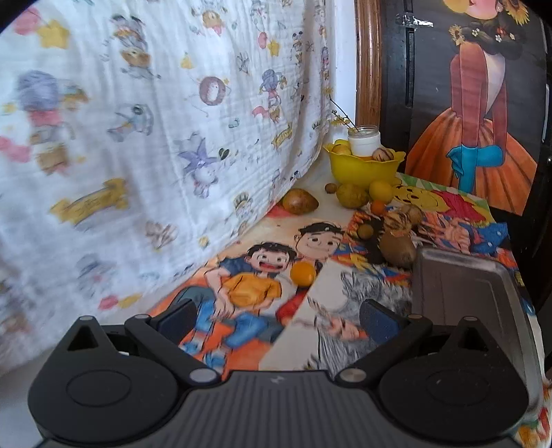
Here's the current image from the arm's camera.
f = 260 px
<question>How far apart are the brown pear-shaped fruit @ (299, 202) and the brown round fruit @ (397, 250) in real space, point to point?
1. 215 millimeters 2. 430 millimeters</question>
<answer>1.</answer>
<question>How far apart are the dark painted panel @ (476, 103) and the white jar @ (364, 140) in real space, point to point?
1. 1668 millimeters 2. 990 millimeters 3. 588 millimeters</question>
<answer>3.</answer>
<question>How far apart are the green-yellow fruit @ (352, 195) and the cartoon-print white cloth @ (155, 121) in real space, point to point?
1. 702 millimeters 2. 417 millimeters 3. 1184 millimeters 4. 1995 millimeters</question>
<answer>2.</answer>
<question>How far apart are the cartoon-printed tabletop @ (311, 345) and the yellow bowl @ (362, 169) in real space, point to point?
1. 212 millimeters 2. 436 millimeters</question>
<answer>2.</answer>
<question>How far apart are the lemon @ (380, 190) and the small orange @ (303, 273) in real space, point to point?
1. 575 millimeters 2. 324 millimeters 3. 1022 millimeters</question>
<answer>2.</answer>
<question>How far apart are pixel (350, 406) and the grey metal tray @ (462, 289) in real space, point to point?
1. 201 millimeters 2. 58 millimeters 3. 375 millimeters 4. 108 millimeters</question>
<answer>3.</answer>
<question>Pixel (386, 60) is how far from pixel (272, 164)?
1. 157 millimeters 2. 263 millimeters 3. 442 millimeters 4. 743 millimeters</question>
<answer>4.</answer>
